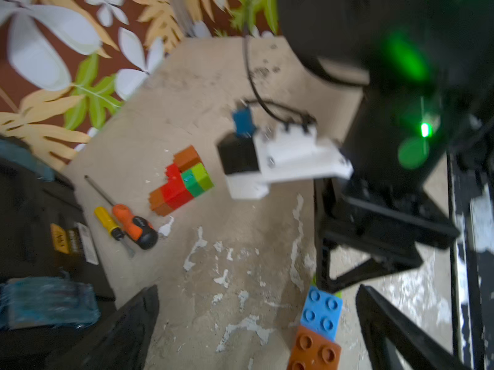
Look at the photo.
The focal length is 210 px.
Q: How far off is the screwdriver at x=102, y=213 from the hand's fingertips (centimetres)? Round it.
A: Looks like 37cm.
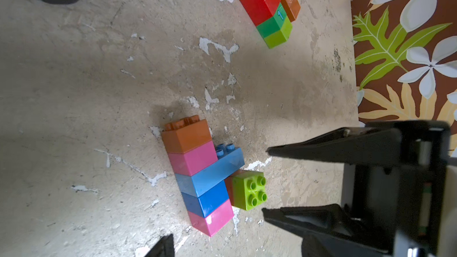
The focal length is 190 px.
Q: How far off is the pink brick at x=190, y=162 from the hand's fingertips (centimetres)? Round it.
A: Looks like 9cm.
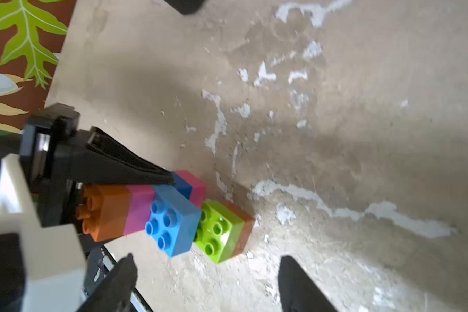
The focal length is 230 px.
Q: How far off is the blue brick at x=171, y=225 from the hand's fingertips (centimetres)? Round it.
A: Looks like 7cm.
